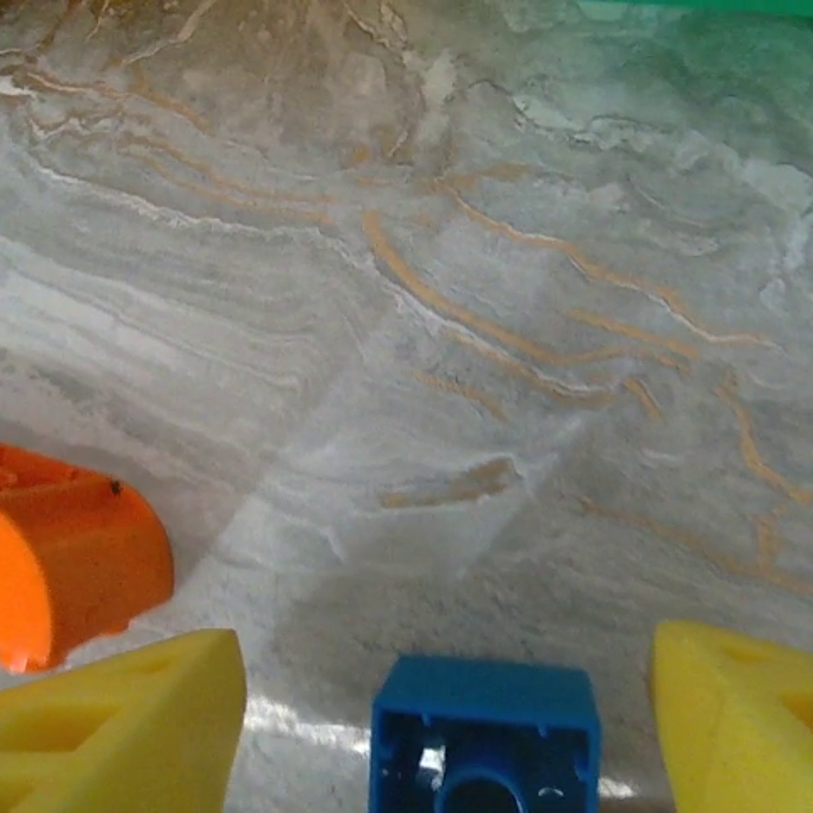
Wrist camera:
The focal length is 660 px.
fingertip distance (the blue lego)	0.013 meters
